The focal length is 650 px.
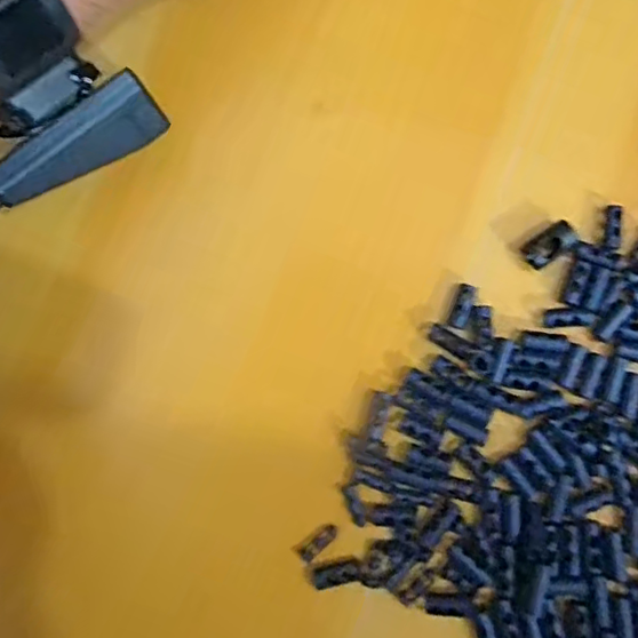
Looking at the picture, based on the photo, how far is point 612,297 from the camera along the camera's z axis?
255 mm

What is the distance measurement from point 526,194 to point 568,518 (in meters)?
0.131

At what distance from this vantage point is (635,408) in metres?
0.251

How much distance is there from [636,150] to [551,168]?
0.122 ft

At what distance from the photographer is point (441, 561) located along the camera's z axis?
0.856 ft

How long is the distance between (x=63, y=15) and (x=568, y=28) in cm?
20.6

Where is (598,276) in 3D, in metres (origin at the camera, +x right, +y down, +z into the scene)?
(0.115, -0.017, 0.256)

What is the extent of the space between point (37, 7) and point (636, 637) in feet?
1.008

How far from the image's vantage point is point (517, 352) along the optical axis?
0.847 ft

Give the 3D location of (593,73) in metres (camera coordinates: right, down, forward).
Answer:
(0.122, -0.109, 0.269)

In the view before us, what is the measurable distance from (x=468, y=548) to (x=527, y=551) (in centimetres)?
2.3

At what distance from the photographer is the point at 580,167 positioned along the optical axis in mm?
268

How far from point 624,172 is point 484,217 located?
0.213 ft

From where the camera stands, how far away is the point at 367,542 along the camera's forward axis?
10.53 inches

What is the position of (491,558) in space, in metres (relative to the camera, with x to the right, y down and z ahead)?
(0.066, 0.091, 0.254)

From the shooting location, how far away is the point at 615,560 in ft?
0.815

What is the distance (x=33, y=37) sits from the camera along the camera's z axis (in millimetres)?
222

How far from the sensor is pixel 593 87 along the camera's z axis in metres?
0.269
